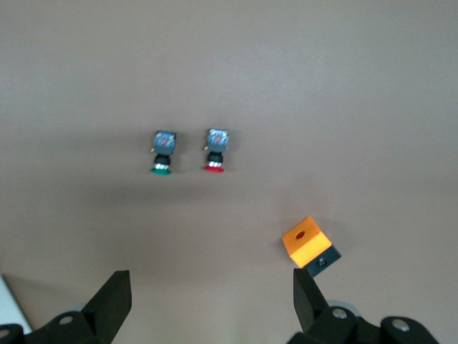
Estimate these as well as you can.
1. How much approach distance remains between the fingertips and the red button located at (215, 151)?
353 millimetres
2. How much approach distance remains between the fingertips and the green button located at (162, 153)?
344 millimetres
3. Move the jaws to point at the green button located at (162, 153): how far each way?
108 millimetres left, 57 millimetres up
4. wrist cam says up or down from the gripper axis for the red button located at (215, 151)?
up
